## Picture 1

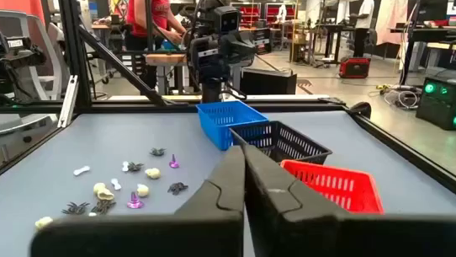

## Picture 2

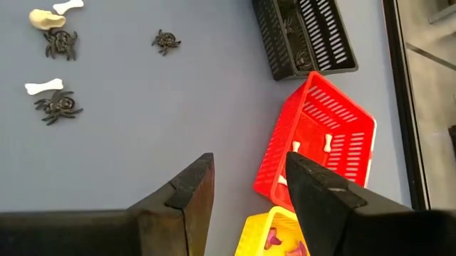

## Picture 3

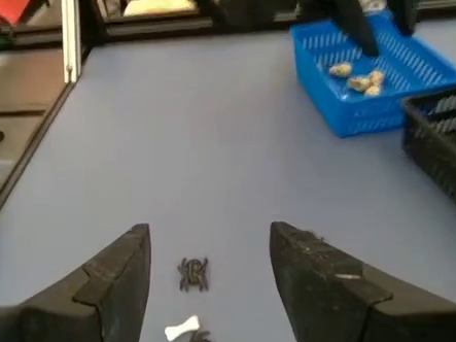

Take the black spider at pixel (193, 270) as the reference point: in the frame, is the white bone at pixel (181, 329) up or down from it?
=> down
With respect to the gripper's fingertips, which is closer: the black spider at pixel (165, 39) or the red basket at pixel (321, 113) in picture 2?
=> black spider
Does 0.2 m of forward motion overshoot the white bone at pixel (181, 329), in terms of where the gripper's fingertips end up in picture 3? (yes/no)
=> yes
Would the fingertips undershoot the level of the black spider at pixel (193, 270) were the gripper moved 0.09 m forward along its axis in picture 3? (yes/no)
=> yes
